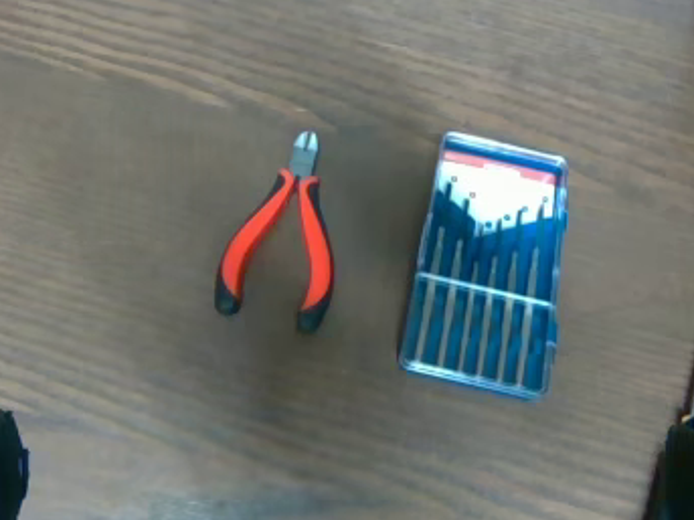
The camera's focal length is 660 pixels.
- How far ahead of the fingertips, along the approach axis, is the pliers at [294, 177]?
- Roughly 251 mm.
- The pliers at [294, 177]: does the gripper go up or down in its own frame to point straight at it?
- It's down in the gripper's frame.
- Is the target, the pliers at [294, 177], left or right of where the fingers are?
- Pretty sure it's left.
